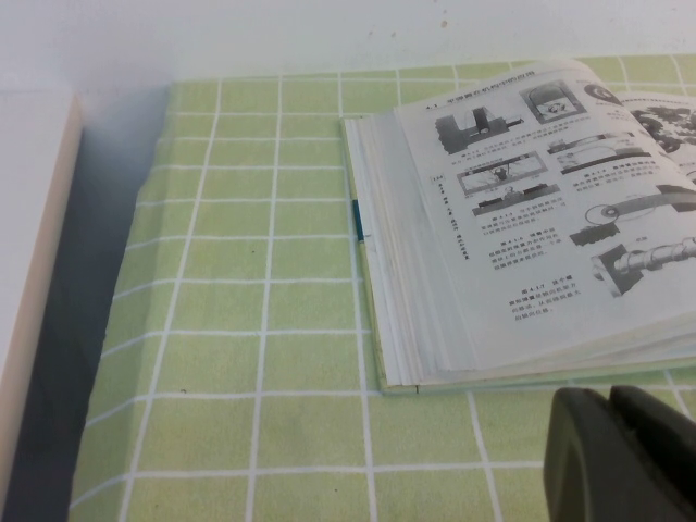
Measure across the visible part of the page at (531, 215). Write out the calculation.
Actual span ≈ 14.9 cm
Endpoints: (438, 245), (678, 168)
Apparent span = √((678 − 438)² + (245 − 168)²) = 252 px
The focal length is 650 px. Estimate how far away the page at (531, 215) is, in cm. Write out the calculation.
Distance from the camera = focal length × actual span / apparent span = 650 × 14.9 / 252 = 38.4 cm
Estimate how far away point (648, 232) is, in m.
0.353
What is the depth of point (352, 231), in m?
0.433
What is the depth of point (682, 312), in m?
0.319
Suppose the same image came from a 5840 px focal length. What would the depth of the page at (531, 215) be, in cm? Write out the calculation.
Distance from the camera = focal length × actual span / apparent span = 5840 × 14.9 / 252 = 345.3 cm
